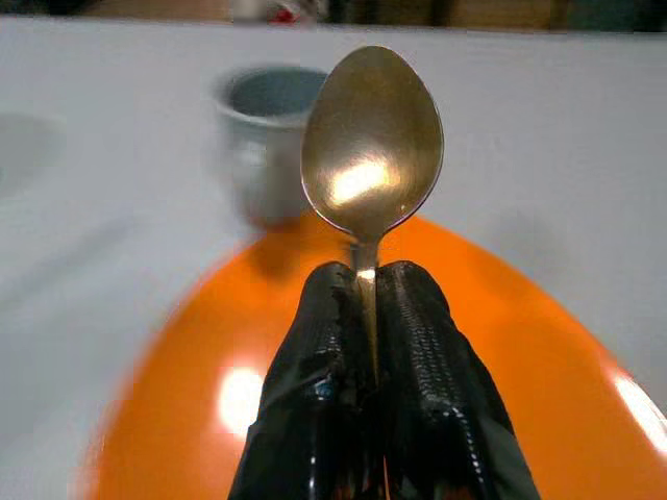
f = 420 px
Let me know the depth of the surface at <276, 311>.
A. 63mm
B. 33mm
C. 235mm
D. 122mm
C
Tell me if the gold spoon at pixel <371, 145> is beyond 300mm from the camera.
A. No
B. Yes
A
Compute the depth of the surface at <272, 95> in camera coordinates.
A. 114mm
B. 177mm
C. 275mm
C
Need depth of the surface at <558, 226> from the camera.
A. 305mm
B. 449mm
A
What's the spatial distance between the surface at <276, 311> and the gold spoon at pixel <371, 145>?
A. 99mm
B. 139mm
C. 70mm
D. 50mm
B
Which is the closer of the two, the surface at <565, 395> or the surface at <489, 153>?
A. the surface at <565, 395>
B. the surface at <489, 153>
A
